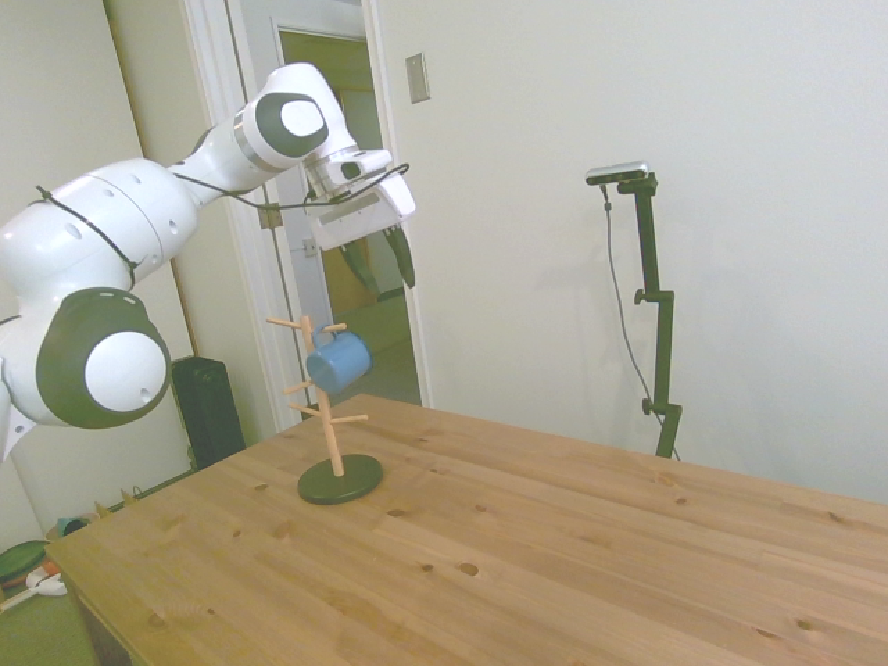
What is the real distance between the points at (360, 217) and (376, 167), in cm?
8.6
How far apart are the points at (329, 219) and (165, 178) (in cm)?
32.7
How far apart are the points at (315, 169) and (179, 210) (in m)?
0.270
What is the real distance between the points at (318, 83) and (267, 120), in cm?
12.7
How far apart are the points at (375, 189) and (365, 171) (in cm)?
3.1
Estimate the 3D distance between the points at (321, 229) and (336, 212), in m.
0.049
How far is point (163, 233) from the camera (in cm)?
55.8
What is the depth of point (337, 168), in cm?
78.8
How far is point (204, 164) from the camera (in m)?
0.746
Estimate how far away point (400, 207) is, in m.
0.787
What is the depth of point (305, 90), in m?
0.763
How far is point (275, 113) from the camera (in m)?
0.700
